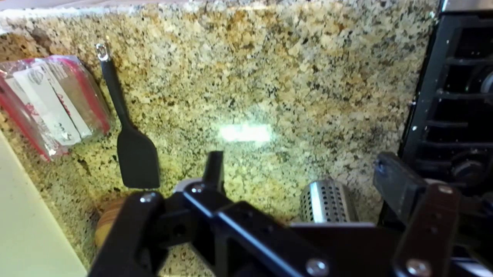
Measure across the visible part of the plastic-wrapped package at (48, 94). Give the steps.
Real size ≈ 17.0 cm
Endpoints: (30, 58), (73, 144)
Size in pixels = √((73 − 30)² + (144 − 58)²) = 96 px
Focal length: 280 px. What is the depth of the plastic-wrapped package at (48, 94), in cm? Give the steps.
Depth = focal length × real size ÷ size in pixels = 280 × 17.0 ÷ 96 = 49.6 cm
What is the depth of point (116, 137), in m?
0.64
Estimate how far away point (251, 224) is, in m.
0.09
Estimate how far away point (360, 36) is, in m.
0.47
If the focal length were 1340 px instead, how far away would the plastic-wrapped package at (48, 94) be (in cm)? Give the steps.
Depth = focal length × real size ÷ size in pixels = 1340 × 17.0 ÷ 96 = 237.3 cm
